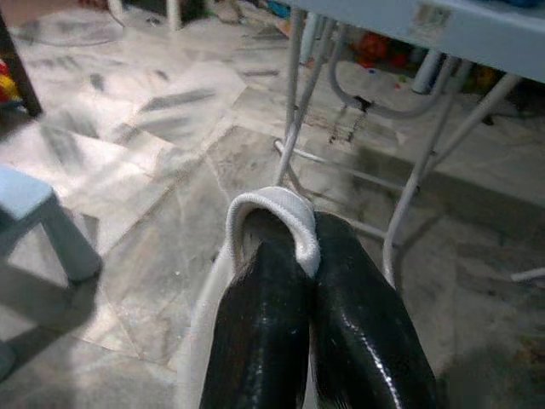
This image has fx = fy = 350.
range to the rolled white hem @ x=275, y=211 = 78 mm
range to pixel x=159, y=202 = 1066 mm
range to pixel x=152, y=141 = 1256 mm
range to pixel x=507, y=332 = 935 mm
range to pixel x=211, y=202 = 1095 mm
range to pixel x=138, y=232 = 983 mm
